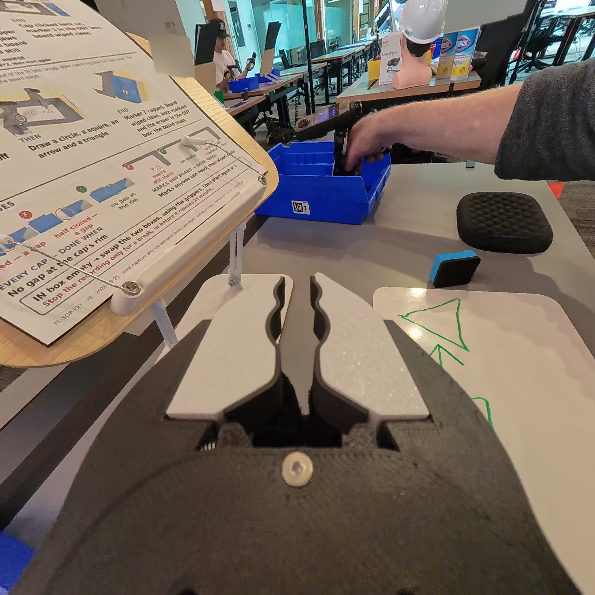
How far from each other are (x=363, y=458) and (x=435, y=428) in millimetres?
22

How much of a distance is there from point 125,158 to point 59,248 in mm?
107

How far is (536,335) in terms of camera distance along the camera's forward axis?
295mm

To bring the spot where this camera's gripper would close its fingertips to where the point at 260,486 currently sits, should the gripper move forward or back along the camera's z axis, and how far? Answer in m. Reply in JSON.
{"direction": "back", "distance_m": 0.096}

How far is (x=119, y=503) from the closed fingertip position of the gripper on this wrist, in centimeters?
11.4

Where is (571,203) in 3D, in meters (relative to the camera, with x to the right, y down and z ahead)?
(1.884, -0.649, 1.718)

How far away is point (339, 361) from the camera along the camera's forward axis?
77 mm

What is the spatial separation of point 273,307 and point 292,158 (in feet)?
2.27

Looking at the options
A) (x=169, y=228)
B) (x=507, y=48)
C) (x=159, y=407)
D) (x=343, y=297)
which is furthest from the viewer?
(x=507, y=48)

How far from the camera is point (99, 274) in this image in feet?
0.61

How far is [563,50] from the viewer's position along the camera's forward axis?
391.8cm

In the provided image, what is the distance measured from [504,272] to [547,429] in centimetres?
22.5

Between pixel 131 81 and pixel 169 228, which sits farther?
pixel 131 81

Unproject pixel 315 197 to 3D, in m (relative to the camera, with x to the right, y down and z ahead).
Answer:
(0.037, -0.204, 0.508)

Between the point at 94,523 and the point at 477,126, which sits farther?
the point at 477,126

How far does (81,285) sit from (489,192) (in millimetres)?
653

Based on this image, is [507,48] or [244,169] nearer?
[244,169]

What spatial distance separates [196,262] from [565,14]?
6.72m

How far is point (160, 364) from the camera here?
0.248 feet

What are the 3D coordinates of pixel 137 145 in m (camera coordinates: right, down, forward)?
(-0.155, -0.147, 0.242)

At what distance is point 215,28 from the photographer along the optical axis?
198.7 cm

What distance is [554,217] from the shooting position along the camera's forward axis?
0.44m

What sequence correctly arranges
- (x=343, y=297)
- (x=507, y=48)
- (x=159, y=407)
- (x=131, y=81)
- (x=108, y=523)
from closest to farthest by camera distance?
1. (x=108, y=523)
2. (x=159, y=407)
3. (x=343, y=297)
4. (x=131, y=81)
5. (x=507, y=48)

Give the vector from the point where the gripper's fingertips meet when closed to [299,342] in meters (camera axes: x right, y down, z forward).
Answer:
(0.003, 0.072, 0.197)

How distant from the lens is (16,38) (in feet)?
0.70

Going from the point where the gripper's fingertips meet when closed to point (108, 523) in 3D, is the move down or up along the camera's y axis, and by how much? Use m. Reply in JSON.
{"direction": "down", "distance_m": 0.049}

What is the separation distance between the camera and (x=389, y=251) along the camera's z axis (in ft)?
1.46
